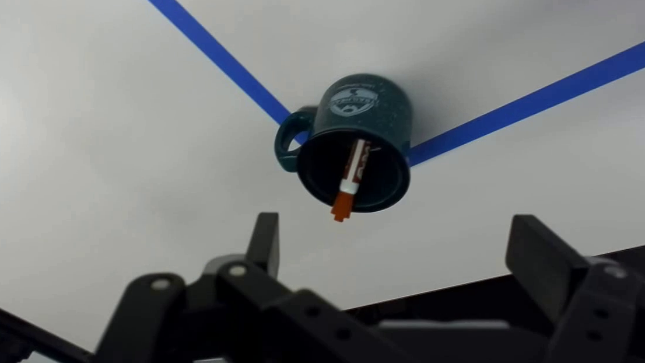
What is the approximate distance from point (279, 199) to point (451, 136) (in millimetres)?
247

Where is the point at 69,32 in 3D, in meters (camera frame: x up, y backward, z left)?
(0.158, -0.448, 0.269)

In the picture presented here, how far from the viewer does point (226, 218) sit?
2.135ft

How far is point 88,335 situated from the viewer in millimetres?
1248

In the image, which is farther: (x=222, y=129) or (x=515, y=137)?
(x=222, y=129)

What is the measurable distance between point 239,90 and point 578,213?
408mm

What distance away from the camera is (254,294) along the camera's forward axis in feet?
0.343

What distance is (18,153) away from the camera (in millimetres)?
632

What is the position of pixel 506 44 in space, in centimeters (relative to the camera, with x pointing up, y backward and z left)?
(11.7, -36.7, -15.6)

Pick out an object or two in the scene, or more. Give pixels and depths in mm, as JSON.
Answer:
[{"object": "marker", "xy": [349, 185], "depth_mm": 401}]

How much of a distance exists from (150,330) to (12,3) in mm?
494

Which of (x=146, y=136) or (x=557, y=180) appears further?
(x=146, y=136)

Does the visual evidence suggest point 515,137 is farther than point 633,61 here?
Yes

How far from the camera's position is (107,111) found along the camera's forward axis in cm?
52.6

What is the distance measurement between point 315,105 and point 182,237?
39.1cm

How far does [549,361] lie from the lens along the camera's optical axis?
0.077 meters

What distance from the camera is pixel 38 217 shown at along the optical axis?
773mm

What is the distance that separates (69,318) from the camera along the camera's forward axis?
3.832 ft
